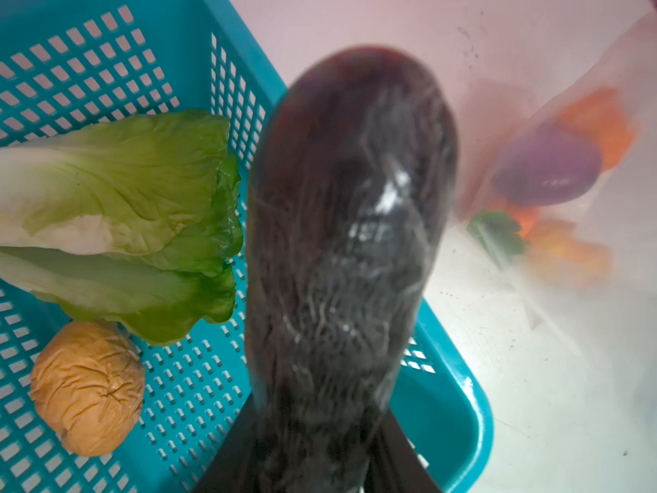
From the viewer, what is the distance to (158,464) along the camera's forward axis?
0.216 metres

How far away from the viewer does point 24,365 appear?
0.180 metres

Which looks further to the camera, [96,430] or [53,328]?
[53,328]

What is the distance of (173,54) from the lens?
0.194 meters

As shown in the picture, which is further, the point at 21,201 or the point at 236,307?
the point at 236,307

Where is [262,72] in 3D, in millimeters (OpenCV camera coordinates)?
(-40, -97, 160)

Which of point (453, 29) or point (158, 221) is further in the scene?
point (453, 29)

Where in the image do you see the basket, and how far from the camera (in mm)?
(458,410), 181 mm

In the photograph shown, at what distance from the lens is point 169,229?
0.152 meters

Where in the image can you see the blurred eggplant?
(341, 256)

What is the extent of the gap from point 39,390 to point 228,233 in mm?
143

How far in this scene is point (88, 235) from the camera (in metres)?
0.140

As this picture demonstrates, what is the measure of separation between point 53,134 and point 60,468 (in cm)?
21.0

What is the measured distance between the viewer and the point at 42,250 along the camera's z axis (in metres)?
0.145

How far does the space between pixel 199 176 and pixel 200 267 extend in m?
0.054

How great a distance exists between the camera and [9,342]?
178 mm

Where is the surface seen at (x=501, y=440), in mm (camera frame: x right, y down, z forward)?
(174, 183, 293)

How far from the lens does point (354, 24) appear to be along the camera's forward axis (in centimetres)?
29.7

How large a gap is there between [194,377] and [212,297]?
96 mm
